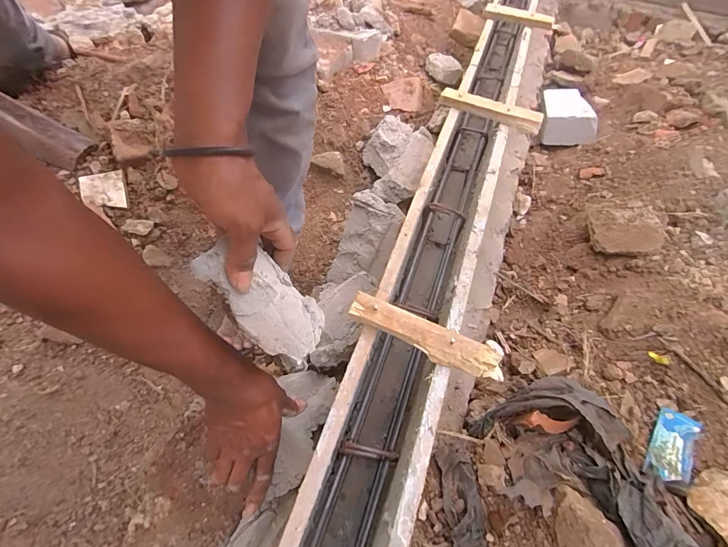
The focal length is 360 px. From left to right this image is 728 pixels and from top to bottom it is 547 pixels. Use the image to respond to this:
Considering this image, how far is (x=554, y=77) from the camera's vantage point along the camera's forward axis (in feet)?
3.613

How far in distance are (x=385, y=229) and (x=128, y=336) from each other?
17.54 inches

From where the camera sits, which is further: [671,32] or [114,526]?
[671,32]

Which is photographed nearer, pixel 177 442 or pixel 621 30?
pixel 177 442

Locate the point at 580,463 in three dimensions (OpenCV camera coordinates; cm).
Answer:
(26.9, 23.6, 45.2)

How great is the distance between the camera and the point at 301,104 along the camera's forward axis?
1.349ft

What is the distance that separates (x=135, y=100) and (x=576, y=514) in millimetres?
913

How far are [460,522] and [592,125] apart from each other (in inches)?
34.55

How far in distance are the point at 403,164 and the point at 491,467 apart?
0.556 m

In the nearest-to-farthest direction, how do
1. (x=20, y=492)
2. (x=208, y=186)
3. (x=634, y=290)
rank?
1. (x=208, y=186)
2. (x=20, y=492)
3. (x=634, y=290)

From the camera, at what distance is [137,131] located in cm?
64.3

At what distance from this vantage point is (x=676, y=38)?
1184 millimetres

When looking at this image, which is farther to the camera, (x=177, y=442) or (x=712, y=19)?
(x=712, y=19)

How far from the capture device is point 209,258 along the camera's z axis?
303mm

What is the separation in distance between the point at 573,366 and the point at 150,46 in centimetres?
96.1

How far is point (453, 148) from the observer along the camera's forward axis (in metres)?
0.700

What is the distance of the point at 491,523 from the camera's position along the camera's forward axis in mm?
438

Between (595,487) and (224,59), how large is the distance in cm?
57.8

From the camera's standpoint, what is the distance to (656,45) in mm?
1151

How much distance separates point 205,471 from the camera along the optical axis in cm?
47.6

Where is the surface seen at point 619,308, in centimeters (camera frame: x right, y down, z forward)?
(40.4, 5.6, 57.5)

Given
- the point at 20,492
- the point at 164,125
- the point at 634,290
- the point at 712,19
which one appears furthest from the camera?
the point at 712,19

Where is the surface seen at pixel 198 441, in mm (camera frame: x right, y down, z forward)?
(-226, 228, 495)
